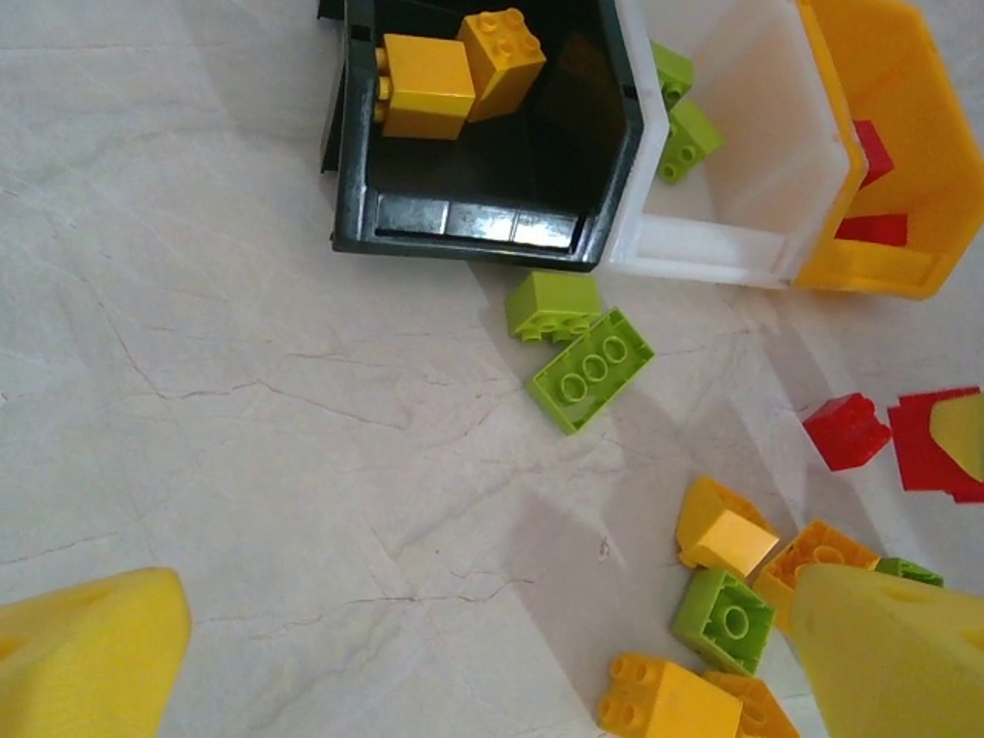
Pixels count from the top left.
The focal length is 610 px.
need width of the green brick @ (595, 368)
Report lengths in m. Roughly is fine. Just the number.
0.03
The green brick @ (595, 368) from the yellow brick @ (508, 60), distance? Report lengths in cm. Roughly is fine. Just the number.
15
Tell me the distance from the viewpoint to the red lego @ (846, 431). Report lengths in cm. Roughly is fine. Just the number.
32
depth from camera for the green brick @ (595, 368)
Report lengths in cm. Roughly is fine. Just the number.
29
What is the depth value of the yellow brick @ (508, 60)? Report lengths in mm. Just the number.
283
